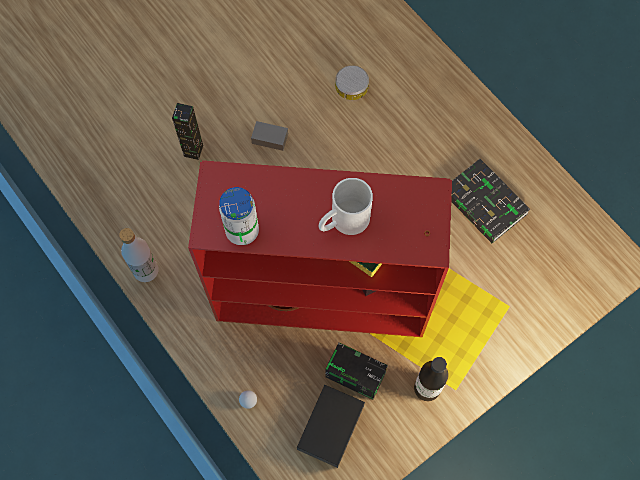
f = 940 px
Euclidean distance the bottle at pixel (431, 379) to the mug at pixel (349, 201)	45 centimeters
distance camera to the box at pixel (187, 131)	217 centimeters
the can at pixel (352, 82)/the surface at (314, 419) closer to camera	the surface at (314, 419)
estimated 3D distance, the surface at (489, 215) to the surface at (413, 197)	53 centimeters
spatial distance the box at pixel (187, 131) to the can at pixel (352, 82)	45 centimeters
